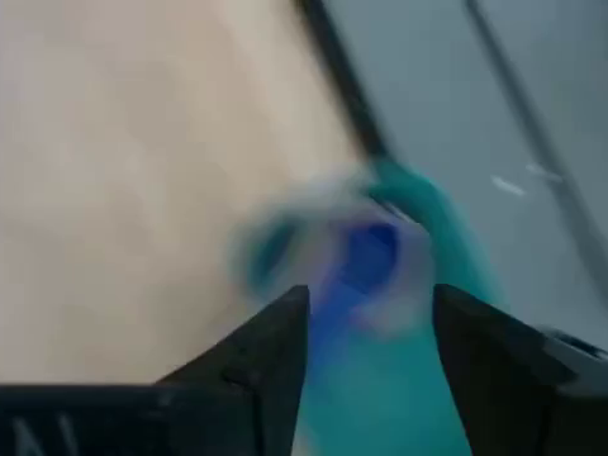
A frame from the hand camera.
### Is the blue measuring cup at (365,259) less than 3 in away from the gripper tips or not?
No.

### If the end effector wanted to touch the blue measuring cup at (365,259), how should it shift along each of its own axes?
0.5 in right / 2.2 in down / 5.6 in forward.

